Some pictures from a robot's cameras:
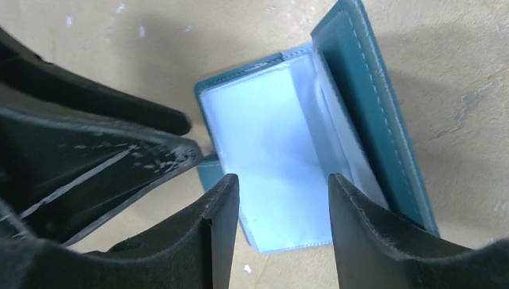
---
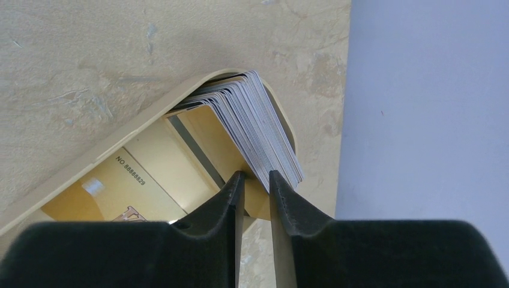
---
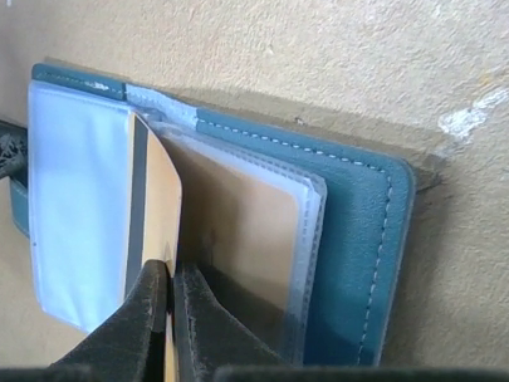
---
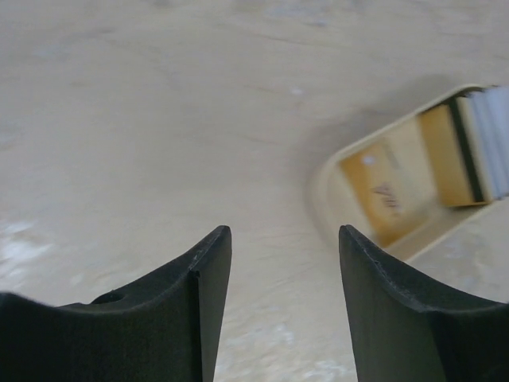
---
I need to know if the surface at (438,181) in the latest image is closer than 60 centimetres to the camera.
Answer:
Yes
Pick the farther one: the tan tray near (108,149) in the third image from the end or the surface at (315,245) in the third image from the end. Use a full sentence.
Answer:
In terms of distance to the camera, between the tan tray near (108,149) in the third image from the end and the surface at (315,245) in the third image from the end the larger belongs to the tan tray near (108,149) in the third image from the end.
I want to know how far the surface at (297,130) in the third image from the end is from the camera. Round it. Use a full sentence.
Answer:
The camera sees the surface at (297,130) in the third image from the end at a depth of 25 centimetres.
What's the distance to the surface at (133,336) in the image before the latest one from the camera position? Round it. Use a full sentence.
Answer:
The surface at (133,336) in the image before the latest one is at a depth of 9 centimetres.
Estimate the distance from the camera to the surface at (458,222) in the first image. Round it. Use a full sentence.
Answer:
The surface at (458,222) in the first image lies at roughly 15 centimetres from the camera.
